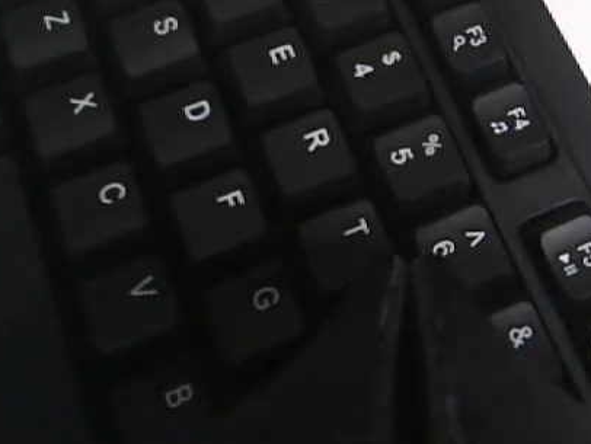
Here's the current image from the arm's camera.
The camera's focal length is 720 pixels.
**Question:** Does the keyboard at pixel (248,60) lie on the left-hand or right-hand side of the gripper?
**Answer:** left

**Question:** What advance is still needed to bring the fingertips level with the keyboard, in metres? A rough figure will do.
**Answer:** 0.04

